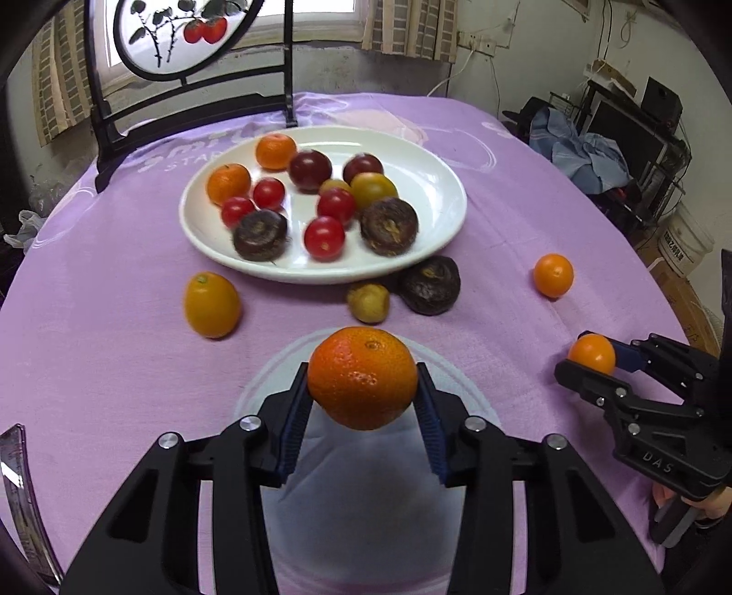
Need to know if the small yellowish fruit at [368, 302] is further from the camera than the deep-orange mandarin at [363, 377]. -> Yes
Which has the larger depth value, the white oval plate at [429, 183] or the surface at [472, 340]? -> The white oval plate at [429, 183]
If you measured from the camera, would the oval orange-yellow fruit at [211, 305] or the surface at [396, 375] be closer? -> The surface at [396, 375]
